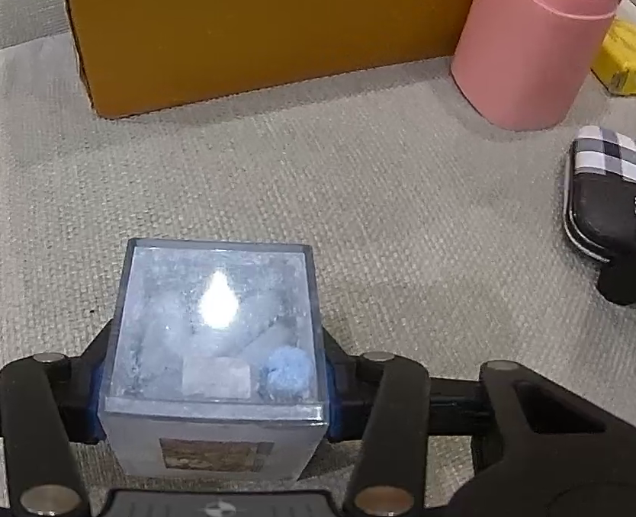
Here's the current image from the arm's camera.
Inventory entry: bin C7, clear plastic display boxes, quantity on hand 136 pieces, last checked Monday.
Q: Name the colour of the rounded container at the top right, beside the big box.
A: The rounded container is pink.
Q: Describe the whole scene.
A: A black gripper reaches in from the bottom of the view over a light grey woven fabric surface, with a small transparent box between its fingers. Behind it are a large brownish-yellow box, a pink container and part of a yellow object. A small black case with a checked section lies at the right edge.
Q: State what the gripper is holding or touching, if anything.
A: The gripper is holding a small clear-topped square box between its black fingers.
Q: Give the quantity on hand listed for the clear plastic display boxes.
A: 136 pieces
Q: The spot at x=558, y=361 is how far from the camera, in cm? Tell me briefly.
A: 17.2cm or so.
